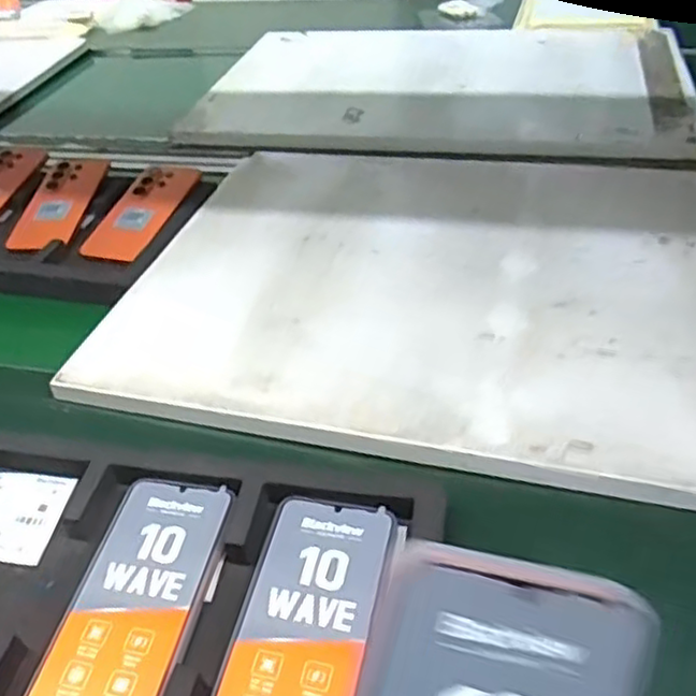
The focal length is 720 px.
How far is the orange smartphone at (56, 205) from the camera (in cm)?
86.6
